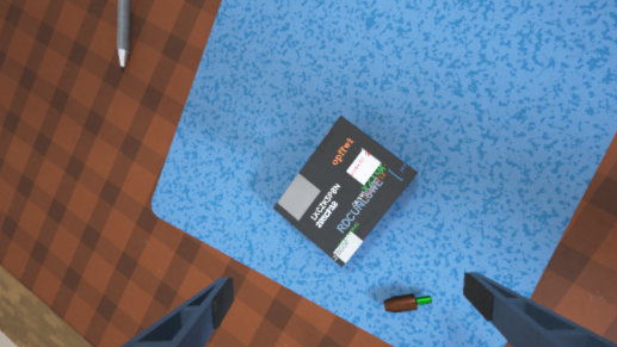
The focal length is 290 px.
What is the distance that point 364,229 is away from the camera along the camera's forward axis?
0.195m

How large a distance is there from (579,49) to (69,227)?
0.457 meters

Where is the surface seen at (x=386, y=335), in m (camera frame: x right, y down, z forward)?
(0.059, 0.123, 0.211)

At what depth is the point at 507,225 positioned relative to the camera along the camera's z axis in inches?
7.38

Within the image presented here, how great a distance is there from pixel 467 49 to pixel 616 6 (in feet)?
0.291

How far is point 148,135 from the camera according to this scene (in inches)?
11.38

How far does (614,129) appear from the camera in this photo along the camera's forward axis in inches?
6.70

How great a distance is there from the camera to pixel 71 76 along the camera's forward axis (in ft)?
1.055

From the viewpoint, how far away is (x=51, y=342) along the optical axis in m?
1.194

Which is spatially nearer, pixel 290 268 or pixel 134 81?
pixel 290 268

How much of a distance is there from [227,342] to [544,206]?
271 mm

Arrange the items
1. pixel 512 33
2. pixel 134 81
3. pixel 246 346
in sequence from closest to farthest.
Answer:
pixel 512 33, pixel 246 346, pixel 134 81

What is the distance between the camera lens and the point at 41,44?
336 mm

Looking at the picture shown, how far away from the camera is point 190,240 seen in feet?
0.890

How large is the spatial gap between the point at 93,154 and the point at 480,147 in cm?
34.8

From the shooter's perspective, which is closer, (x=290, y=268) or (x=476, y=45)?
(x=476, y=45)

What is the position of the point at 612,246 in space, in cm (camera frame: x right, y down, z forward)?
(19.6, 4.7, 16.9)
